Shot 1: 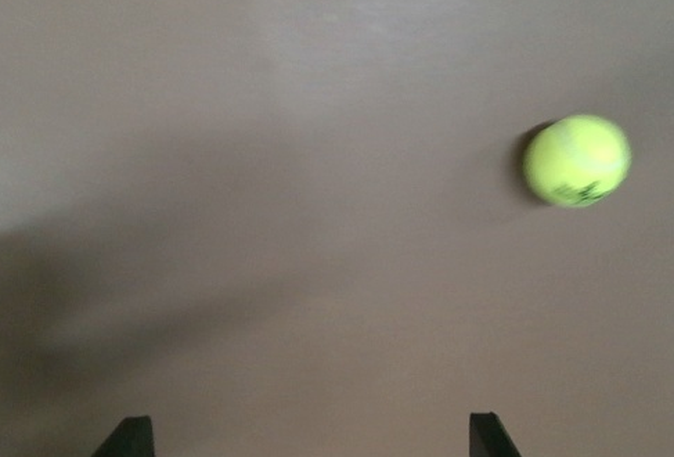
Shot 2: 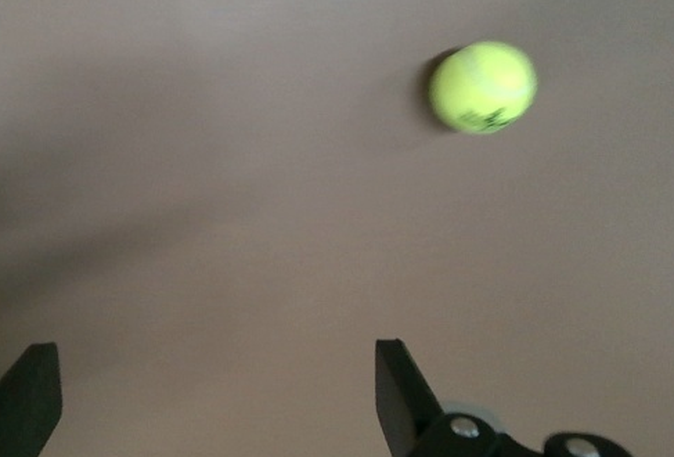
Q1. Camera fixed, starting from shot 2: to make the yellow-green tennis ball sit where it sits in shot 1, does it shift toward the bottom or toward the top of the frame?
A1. toward the bottom

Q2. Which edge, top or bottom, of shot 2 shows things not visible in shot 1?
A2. bottom

